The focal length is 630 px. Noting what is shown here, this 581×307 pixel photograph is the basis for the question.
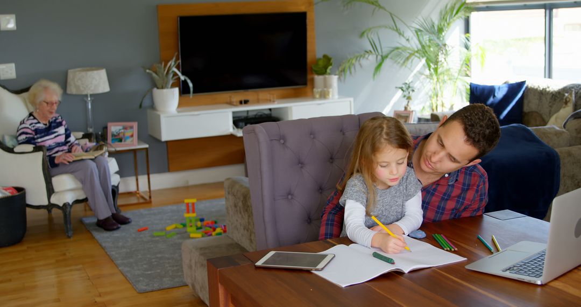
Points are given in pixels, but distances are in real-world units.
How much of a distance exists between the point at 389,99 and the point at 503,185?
390cm

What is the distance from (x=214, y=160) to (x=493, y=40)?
334cm

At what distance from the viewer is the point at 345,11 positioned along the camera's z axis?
641 cm

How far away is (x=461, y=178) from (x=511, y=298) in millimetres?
807

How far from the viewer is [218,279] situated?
163 centimetres

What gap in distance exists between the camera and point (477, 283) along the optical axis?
1491 millimetres

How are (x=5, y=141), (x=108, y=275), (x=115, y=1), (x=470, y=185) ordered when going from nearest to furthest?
(x=470, y=185) → (x=108, y=275) → (x=5, y=141) → (x=115, y=1)

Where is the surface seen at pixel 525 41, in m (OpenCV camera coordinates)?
(2.44, -1.16, 6.50)

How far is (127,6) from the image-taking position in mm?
5480

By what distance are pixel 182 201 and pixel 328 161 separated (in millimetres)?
3072

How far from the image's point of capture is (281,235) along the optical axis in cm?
242

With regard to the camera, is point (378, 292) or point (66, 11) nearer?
point (378, 292)

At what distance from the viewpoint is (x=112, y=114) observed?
5555mm

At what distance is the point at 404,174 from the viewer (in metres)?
2.05

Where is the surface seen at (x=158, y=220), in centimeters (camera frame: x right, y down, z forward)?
(-100, 51, 477)

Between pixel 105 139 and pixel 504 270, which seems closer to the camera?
pixel 504 270

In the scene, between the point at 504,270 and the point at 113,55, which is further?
the point at 113,55

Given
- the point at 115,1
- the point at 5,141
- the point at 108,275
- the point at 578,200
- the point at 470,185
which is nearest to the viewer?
the point at 578,200

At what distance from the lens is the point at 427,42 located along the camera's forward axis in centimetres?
656

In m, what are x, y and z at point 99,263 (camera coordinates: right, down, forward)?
(-1.19, 0.68, 3.89)

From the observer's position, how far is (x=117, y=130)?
540 centimetres

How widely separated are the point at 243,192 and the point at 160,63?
3077mm

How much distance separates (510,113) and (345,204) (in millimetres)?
4128
